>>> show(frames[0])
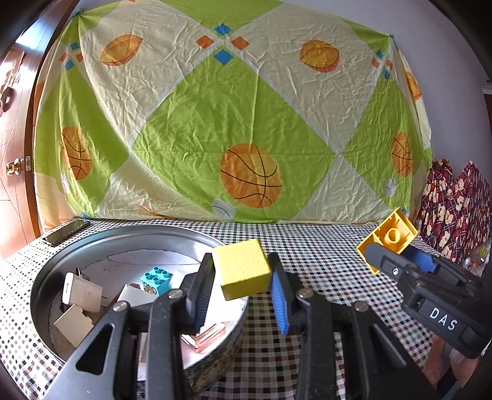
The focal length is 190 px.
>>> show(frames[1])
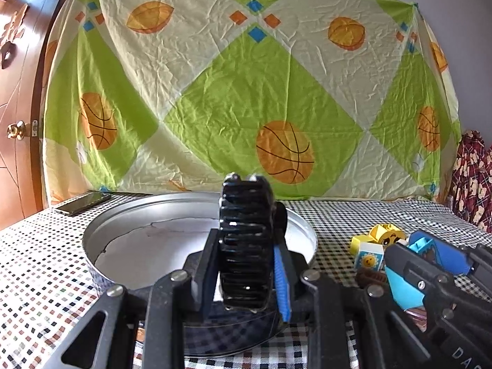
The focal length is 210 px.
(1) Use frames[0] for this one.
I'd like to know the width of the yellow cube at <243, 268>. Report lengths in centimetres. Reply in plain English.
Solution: Around 2.8 cm, I'd say.
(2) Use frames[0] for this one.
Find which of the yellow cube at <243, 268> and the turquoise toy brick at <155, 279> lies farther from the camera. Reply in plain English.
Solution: the turquoise toy brick
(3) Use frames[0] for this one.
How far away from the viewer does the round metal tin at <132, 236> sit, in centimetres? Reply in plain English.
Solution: I'd estimate 28.5 cm.
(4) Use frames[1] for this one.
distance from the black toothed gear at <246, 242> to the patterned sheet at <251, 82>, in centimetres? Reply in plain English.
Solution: Best guess: 46.3 cm.
